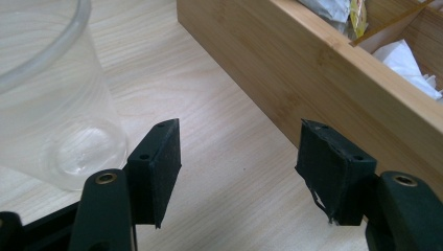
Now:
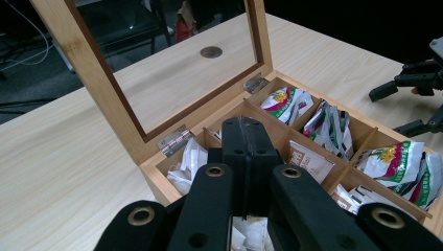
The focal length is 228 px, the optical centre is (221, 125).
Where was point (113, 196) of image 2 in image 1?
[124, 11]
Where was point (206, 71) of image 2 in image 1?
out of view
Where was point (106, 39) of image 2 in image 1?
out of view
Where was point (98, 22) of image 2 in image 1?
out of view
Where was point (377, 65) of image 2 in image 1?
out of view
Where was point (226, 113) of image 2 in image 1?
out of view
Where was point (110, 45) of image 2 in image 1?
out of view
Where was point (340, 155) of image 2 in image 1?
out of view
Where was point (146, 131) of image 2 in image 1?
out of view
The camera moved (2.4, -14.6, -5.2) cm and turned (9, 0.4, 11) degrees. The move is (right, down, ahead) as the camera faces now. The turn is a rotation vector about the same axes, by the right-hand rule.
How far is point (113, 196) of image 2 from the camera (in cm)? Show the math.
Same point in image 1: (124, 11)
Lens distortion: small
Corrected for the turn = (124, 11) rotated by (-9, -0.4, -11) degrees = (112, 71)
Parallax in y = 71 − 196 = -125 px
Pixels from centre = 71 − 125 = -54 px
Depth = (focal length × move down − pixels from centre × move ahead) / parallax = (228 × (-14.6) − (-54) × (-5.2)) / (-125) = (-3328.8 − 280.8) / (-125) = -3609.6 / (-125) = 28.9 cm
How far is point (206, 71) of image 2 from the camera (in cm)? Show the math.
Same point in image 1: out of view, so can't triangulate
Depth by eye ≈ 26.8 cm
